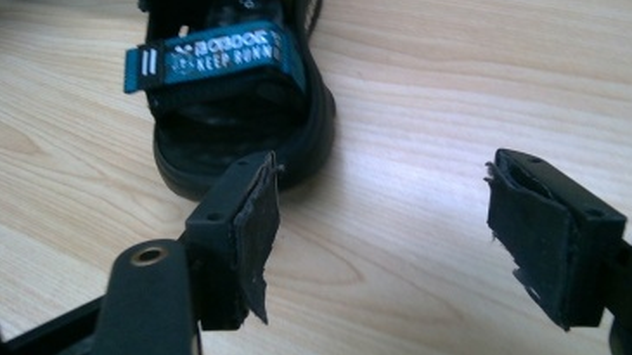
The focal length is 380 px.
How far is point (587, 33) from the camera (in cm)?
20.4
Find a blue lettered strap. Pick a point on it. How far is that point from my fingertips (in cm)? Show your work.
Where the fingertips would meet: at (382, 170), depth: about 11.2 cm
Blue lettered strap: at (217, 52), depth: about 14.3 cm
Forward = object depth - fingertip depth = 14.3 - 11.2 = 3.1 cm
Right of the fingertips: about -6.0 cm
Down from the fingertips: about -4.3 cm
Total distance = sqrt(forward^2 + right^2 + down^2) = sqrt(3.1^2 + (-6.0)^2 + (-4.3)^2) = 8.0 cm
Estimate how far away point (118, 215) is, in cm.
18.1
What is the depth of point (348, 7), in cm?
24.1
